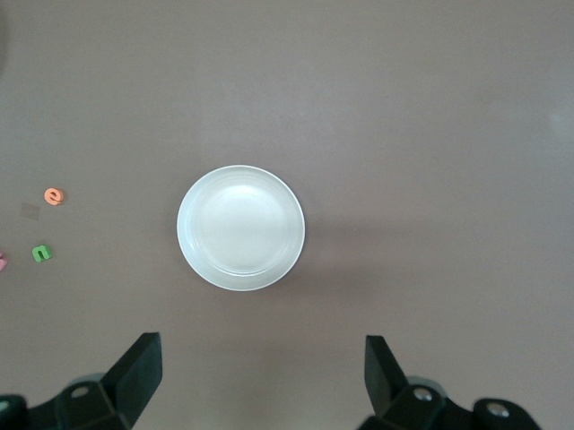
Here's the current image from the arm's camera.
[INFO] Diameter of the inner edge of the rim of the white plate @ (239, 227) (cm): 18.6 cm
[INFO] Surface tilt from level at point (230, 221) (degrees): 1 deg
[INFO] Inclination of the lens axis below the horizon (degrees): 82 deg
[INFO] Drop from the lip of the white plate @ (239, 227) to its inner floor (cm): 1.9 cm
